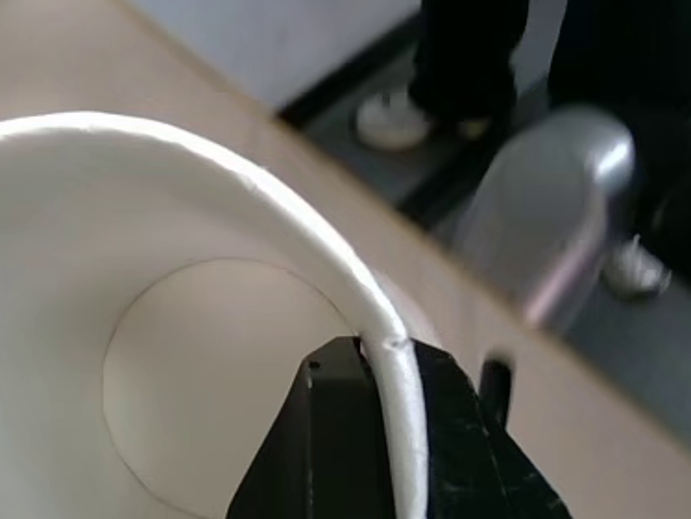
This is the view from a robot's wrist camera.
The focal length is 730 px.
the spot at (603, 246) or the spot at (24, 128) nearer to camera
spot at (24, 128)
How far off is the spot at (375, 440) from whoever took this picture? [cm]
6.6
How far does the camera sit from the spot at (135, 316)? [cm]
13.3
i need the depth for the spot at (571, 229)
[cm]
37.9
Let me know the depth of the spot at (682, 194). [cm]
38.6
